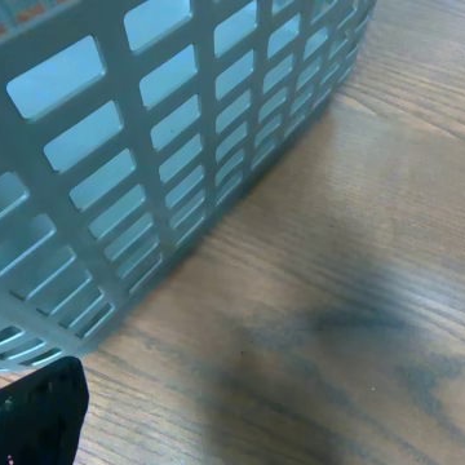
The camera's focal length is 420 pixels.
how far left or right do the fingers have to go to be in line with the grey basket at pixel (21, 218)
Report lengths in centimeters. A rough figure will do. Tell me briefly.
8 cm to the left, roughly.
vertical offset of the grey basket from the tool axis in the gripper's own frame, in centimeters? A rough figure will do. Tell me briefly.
About 2 cm up.
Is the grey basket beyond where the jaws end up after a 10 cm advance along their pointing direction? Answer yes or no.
no
